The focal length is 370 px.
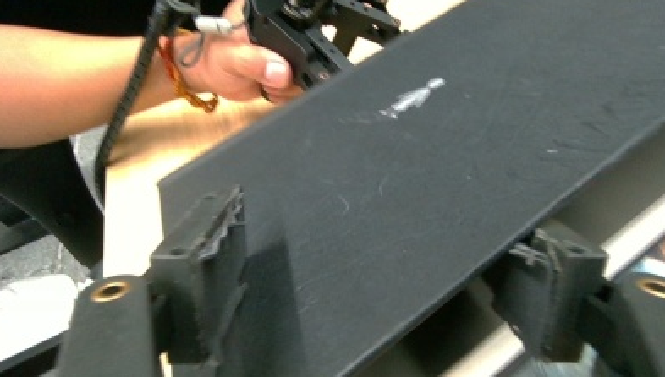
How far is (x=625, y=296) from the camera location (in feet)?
0.197

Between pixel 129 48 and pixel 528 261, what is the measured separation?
1.068 ft

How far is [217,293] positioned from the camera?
74 mm

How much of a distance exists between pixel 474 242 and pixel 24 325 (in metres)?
0.325

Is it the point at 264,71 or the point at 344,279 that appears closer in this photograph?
the point at 344,279

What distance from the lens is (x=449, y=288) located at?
75mm

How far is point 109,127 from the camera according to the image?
12.45 inches

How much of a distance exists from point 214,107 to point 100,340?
0.302 metres

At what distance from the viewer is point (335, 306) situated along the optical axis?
3.21 inches

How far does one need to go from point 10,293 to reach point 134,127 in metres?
0.187

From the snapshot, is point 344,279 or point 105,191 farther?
point 105,191

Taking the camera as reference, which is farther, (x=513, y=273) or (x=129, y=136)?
(x=129, y=136)

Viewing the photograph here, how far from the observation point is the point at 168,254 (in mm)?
66

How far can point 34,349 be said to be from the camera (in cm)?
24.0

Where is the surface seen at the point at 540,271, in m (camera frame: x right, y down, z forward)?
(0.040, 0.016, 0.070)

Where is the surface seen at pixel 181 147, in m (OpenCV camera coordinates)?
(-0.144, -0.039, 0.348)

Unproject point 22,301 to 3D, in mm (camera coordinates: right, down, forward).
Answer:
(-262, 96, 303)

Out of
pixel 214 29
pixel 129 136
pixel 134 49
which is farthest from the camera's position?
pixel 129 136

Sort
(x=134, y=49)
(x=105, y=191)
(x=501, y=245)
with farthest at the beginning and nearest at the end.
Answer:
(x=105, y=191)
(x=134, y=49)
(x=501, y=245)

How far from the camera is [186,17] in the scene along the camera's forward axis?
10.49 inches

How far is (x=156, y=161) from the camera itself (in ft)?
1.119

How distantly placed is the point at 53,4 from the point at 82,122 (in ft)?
0.530

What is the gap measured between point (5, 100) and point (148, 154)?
11.1 centimetres
